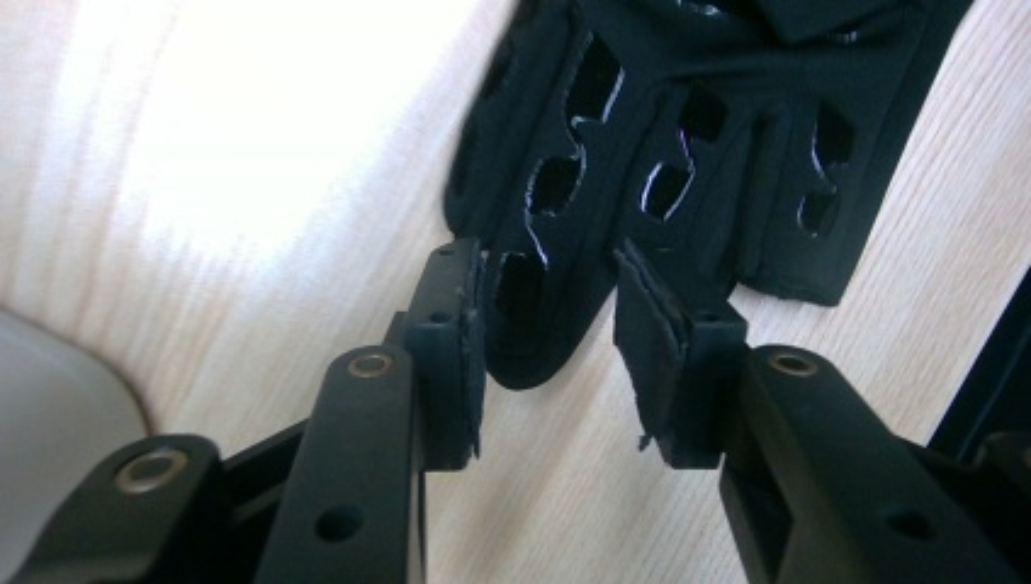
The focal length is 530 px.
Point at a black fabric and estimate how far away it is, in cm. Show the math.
Pixel: (689, 127)
Edge pixels: (446, 194), (881, 194)
Apparent span = 881 - 446 = 435 px
True span: about 10.0 cm
Distance = focal length * true span / apparent span = 530 * 10.0 / 435 = 12.2 cm
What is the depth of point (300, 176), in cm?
12.9
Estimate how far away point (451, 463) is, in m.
0.08
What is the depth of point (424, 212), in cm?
13.0
